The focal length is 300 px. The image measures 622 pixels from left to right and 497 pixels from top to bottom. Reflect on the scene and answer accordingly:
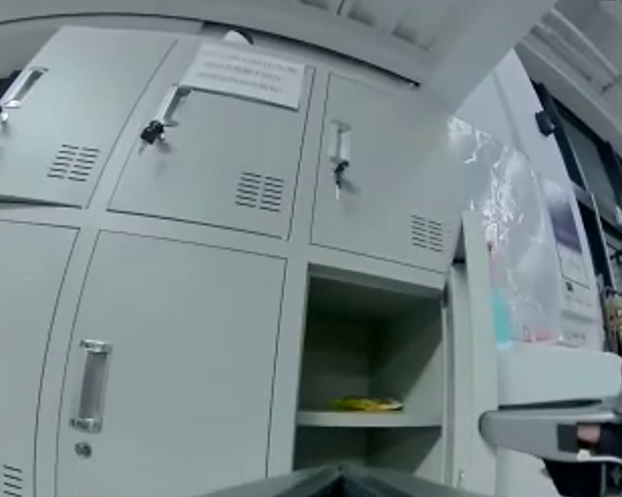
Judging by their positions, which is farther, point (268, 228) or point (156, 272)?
point (268, 228)

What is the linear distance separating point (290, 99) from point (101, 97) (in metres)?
0.334

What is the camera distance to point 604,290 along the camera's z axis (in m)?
1.442

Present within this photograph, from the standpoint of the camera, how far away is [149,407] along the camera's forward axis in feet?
1.005

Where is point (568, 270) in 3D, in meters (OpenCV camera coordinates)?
(1.396, 0.053, 1.338)

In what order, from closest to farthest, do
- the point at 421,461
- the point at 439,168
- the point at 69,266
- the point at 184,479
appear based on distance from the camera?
the point at 184,479
the point at 69,266
the point at 421,461
the point at 439,168

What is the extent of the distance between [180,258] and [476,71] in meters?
1.693

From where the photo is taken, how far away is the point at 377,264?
0.470 metres

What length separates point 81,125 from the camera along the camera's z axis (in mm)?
440

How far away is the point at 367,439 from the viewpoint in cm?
69.8

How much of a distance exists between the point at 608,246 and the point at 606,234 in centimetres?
13.7

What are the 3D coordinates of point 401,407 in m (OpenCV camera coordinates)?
(0.200, 0.347, 0.586)

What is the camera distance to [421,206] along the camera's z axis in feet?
1.812

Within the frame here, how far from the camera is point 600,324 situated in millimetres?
1291

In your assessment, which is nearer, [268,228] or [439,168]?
[268,228]

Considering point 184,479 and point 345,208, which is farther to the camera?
point 345,208

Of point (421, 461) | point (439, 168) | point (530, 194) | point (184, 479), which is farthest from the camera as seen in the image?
point (530, 194)

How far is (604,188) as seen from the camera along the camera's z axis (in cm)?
293.0

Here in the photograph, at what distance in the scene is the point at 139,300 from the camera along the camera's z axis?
35.9 cm

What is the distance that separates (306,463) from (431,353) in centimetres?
44.3

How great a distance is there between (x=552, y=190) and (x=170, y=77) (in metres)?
2.072

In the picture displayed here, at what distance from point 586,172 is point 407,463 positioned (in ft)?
13.569

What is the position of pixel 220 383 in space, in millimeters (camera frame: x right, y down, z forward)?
(-114, 160, 339)
